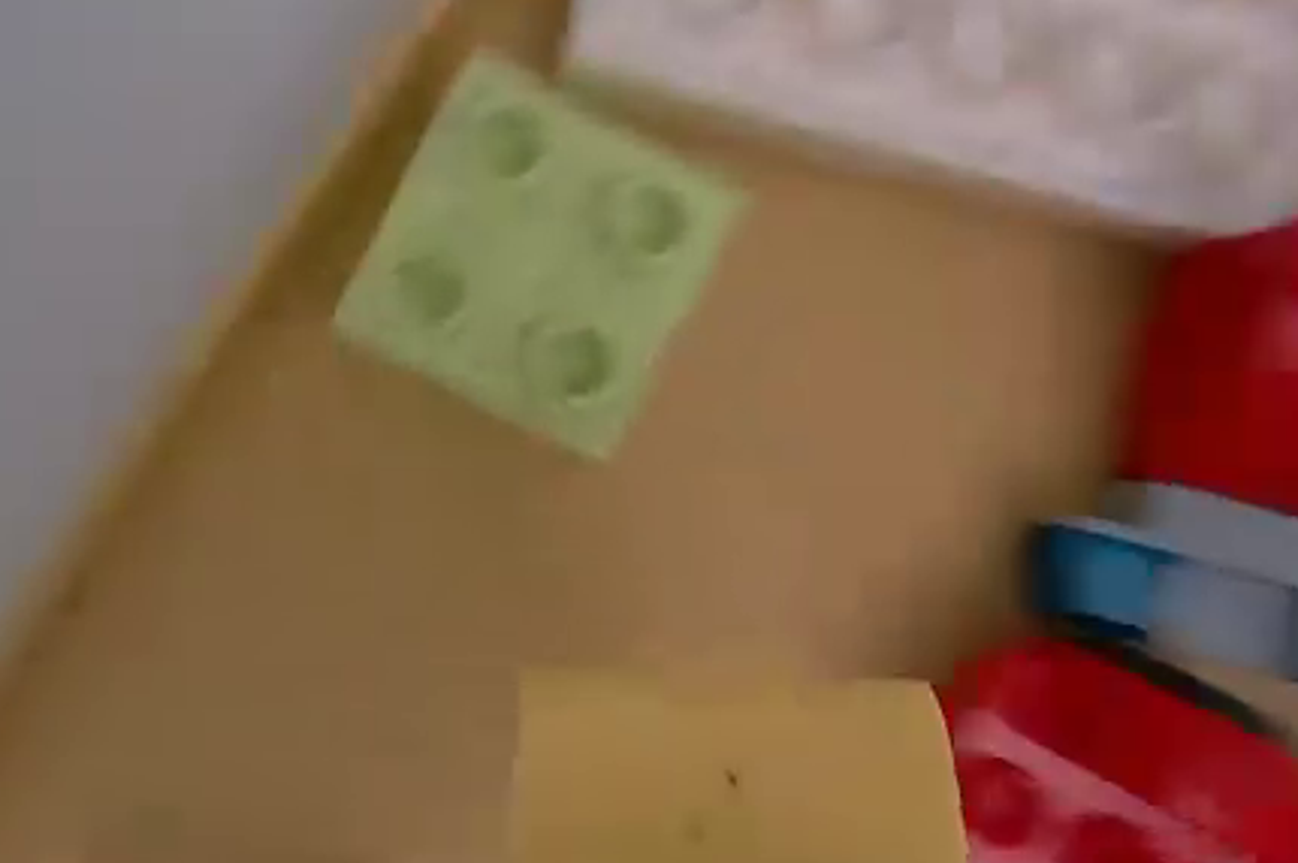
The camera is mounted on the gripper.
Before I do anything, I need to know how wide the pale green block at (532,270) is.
Approx. 30 millimeters

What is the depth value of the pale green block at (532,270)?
Approx. 119 millimeters

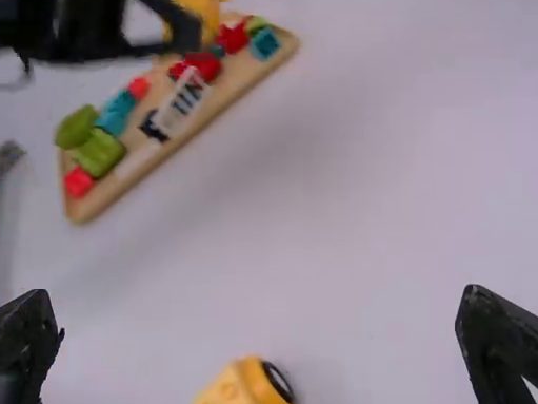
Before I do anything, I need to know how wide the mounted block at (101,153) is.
Approx. 57 millimeters

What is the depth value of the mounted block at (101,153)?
Approx. 550 millimeters

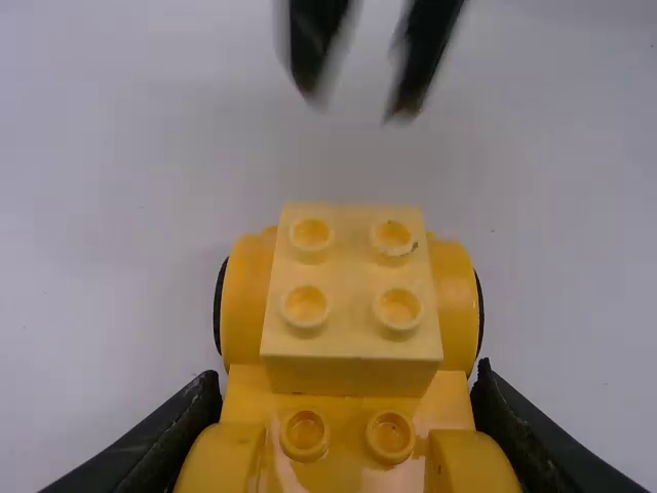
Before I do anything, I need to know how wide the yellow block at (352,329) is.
Approx. 31 millimeters

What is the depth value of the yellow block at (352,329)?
Approx. 70 millimeters

